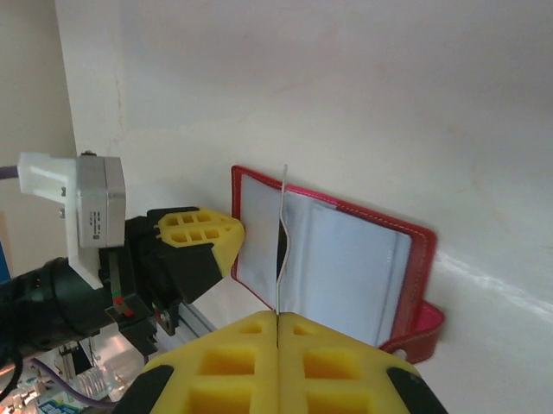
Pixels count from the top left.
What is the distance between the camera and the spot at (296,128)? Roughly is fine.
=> 22 cm
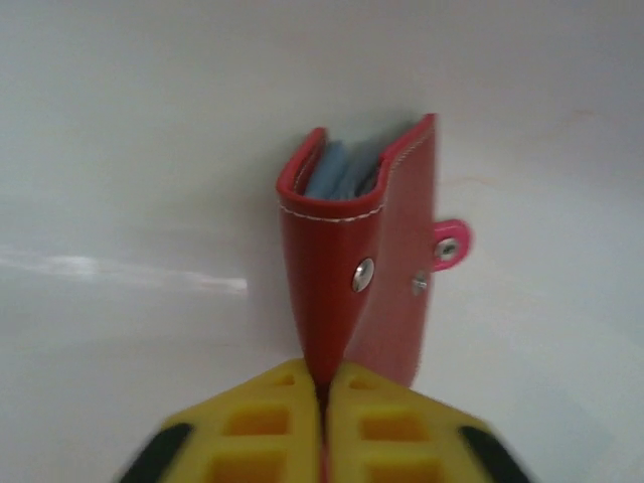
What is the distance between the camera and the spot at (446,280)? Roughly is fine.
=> 17 cm
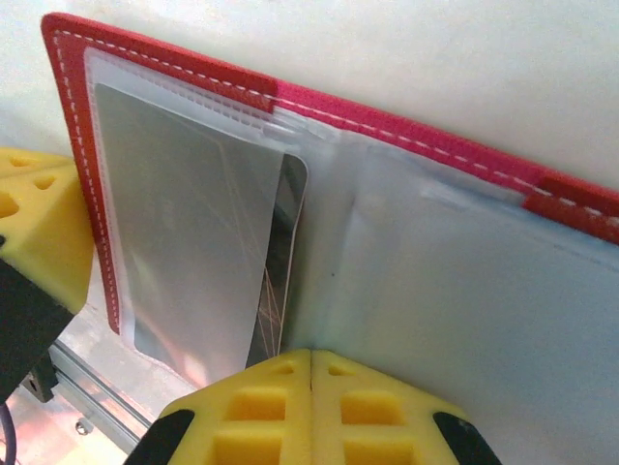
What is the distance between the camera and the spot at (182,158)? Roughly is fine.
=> 8 cm
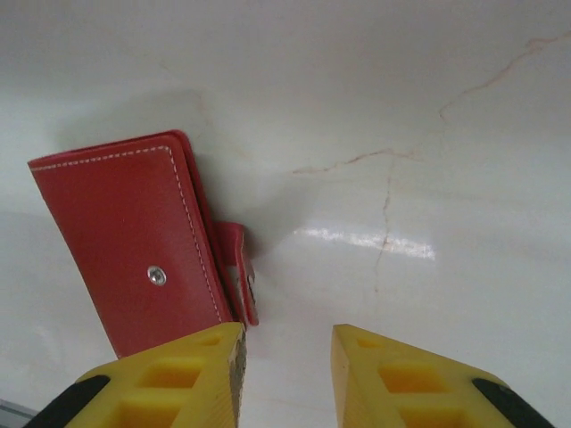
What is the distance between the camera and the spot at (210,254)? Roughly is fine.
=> 14 cm
